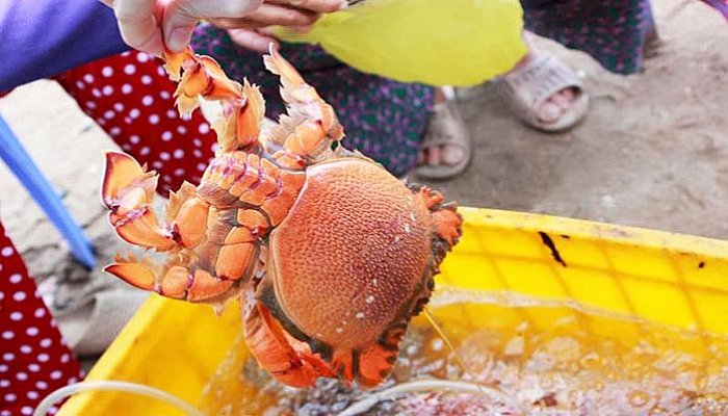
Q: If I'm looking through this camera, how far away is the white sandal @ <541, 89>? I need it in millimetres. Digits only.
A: 2027
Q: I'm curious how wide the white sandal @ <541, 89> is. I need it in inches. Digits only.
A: 4.3
